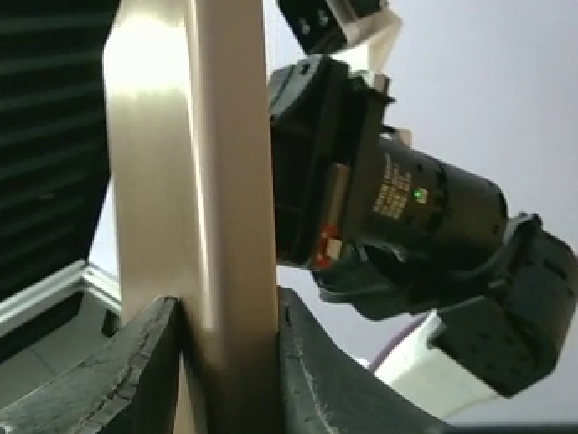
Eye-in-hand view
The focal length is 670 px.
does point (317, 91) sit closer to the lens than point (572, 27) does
Yes
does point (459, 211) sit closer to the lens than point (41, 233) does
Yes
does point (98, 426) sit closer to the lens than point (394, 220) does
Yes
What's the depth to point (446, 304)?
That's 37.2 cm.
